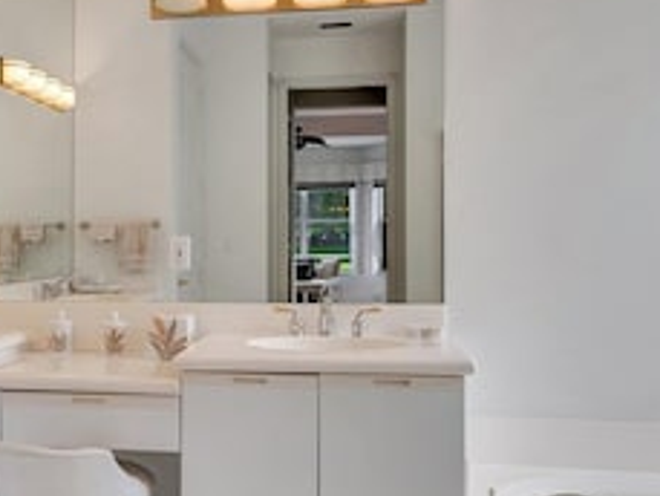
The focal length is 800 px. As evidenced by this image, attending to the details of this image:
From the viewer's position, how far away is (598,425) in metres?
2.47

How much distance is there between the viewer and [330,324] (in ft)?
8.39

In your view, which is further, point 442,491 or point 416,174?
point 416,174

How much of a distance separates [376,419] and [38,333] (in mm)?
1256

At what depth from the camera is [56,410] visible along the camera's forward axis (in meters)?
2.14

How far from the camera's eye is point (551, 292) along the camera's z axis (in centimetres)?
249

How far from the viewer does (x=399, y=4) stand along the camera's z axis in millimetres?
2548

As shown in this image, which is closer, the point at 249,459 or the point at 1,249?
the point at 249,459

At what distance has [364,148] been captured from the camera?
259cm

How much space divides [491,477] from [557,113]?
1.06 m

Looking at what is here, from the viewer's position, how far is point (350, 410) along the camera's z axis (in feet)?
6.85

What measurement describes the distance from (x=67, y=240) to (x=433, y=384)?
54.5 inches

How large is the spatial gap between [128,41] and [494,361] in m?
1.57

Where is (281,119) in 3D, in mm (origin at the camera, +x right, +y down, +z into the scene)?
(-174, -416, 2608)

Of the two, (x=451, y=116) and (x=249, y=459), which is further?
(x=451, y=116)

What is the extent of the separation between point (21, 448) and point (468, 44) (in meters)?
1.72

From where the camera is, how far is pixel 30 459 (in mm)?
1913

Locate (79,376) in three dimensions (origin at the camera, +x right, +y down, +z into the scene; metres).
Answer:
(-0.70, 0.36, 2.16)

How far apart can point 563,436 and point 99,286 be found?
1.53m

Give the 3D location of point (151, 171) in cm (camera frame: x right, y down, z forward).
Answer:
(-62, -26, 267)

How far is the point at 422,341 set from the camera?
8.09 ft
